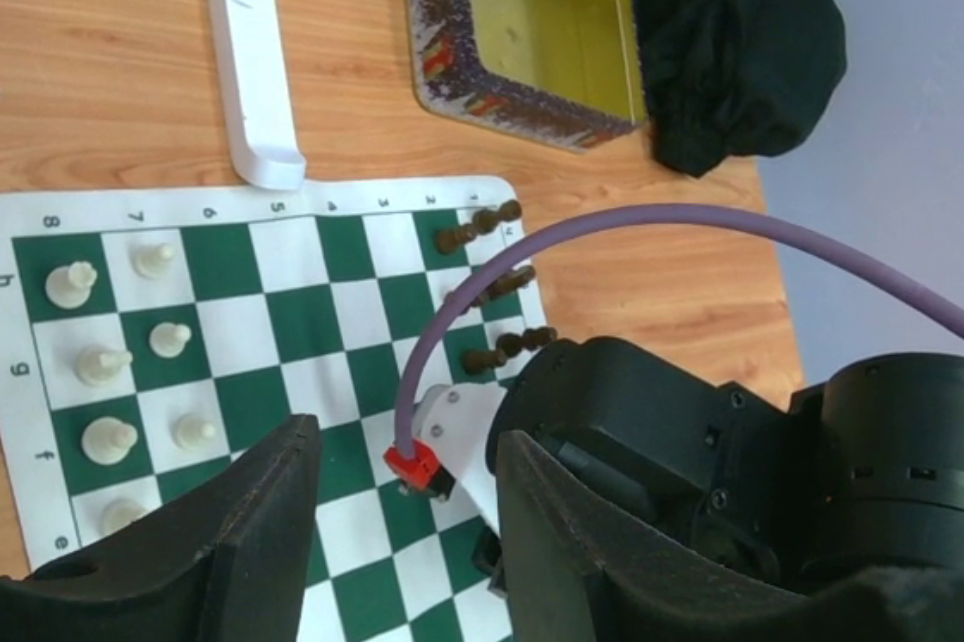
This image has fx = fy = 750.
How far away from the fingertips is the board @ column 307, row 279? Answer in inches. 10.1 inches.
